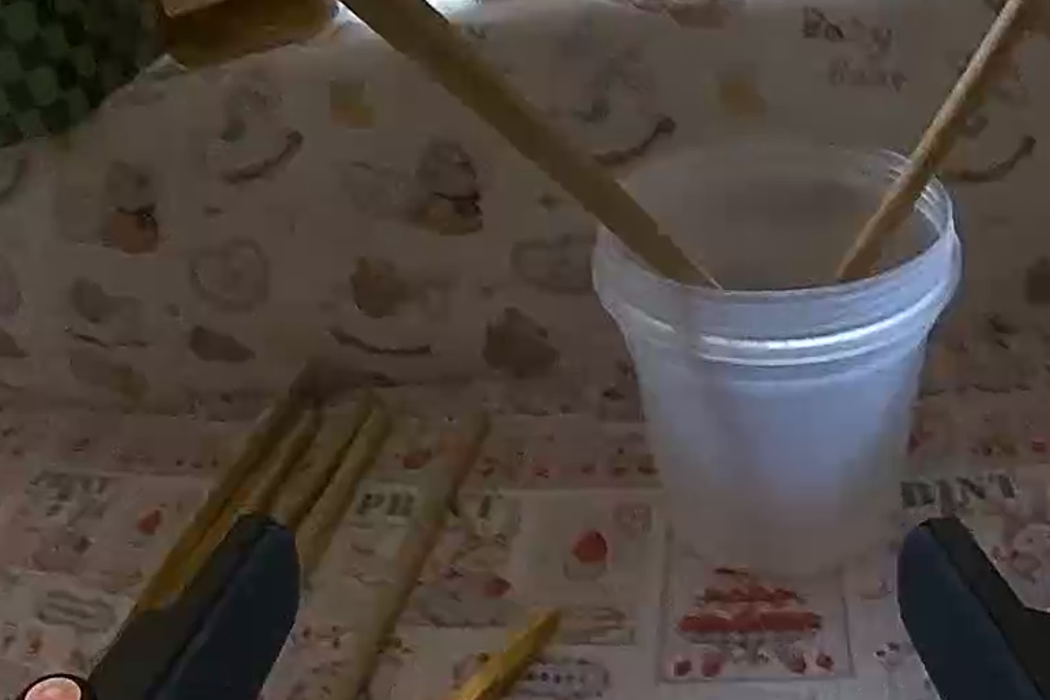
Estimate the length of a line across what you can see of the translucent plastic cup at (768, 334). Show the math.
Actual span: about 13.0 cm
Endpoints: (740, 565), (792, 142)
Apparent span = sqrt((792 - 740)^2 + (565 - 142)^2) = 426 px
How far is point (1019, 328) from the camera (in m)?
0.310
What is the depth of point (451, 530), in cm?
26.9
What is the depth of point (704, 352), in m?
0.188
